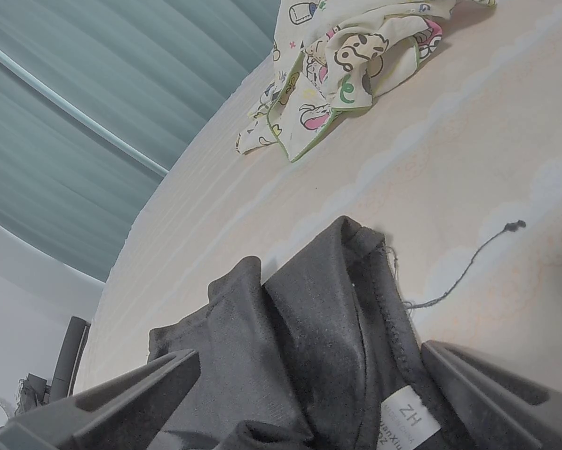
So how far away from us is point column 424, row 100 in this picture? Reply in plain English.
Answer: Roughly 131 millimeters from the viewpoint.
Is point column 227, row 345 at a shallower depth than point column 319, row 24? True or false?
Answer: true
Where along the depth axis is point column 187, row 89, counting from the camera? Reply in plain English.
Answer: Maybe 1283 millimeters.
